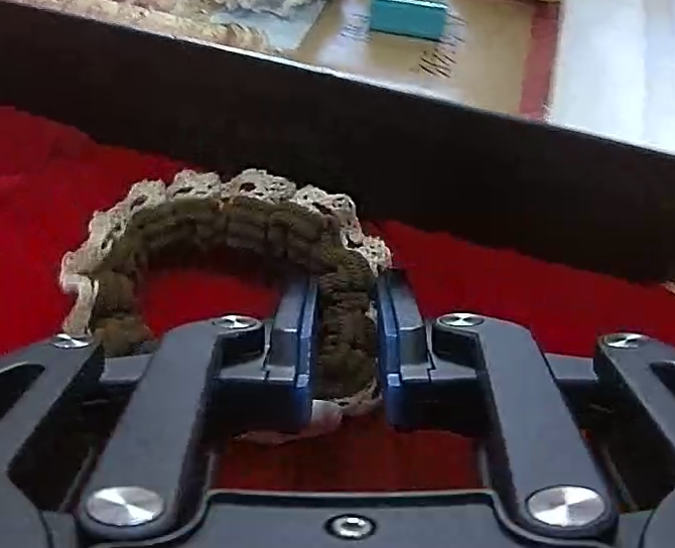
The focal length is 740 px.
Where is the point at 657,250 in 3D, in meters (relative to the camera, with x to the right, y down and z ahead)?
(0.079, -0.003, 0.175)

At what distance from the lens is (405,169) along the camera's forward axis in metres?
0.182

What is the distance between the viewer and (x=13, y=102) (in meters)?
0.215

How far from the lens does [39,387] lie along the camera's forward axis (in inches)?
3.06

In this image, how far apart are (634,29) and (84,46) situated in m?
0.193

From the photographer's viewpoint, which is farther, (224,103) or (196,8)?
(196,8)

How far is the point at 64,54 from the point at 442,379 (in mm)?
148

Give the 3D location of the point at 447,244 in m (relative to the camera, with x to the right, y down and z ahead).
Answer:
(0.028, -0.007, 0.192)

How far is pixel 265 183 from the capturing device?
0.153m

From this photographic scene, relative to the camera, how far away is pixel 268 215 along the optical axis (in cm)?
15.2

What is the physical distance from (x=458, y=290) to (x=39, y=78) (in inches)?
5.21

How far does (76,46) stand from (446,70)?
11.4 centimetres

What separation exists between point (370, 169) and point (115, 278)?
0.071 meters

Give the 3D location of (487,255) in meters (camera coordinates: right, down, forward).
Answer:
(0.038, -0.004, 0.190)

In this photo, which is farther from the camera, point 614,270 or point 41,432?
point 614,270

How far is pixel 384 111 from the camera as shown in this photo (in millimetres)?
170

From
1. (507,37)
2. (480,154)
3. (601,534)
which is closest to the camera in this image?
(601,534)

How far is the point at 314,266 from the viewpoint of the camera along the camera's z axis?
0.151 m

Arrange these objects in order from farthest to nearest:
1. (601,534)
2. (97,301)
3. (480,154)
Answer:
1. (480,154)
2. (97,301)
3. (601,534)

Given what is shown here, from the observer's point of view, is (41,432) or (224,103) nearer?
(41,432)

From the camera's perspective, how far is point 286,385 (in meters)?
0.093

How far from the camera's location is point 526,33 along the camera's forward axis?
0.244m

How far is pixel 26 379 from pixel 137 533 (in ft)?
0.105
